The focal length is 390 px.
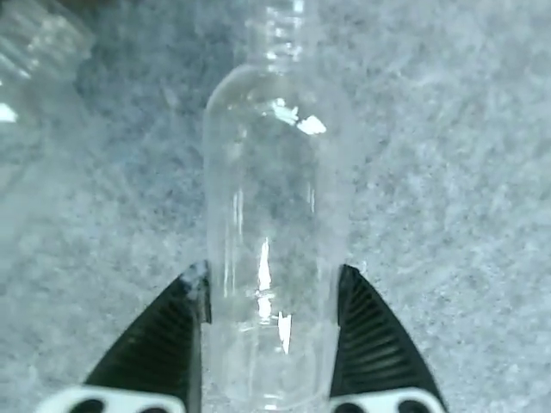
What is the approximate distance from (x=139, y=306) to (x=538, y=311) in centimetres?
15.3

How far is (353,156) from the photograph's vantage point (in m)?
0.127

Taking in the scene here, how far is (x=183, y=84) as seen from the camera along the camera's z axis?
0.386 ft

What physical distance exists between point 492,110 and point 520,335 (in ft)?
0.303

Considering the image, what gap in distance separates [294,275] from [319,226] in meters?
0.020

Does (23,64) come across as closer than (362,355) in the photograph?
No

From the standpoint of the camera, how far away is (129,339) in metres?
0.087

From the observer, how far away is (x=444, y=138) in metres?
0.128

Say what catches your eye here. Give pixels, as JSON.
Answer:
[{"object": "round clear bottle", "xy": [275, 215]}]

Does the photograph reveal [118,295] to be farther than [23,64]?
Yes

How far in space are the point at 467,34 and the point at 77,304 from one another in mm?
158

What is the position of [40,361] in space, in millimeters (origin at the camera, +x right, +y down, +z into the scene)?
(-92, 58, 145)

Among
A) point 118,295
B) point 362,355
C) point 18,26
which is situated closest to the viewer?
point 362,355

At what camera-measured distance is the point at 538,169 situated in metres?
0.134

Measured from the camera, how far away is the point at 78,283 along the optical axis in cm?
13.7

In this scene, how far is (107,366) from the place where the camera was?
8.0cm

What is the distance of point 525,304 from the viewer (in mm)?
151

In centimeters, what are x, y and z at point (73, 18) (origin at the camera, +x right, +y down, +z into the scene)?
(-6.0, -5.4, 11.0)
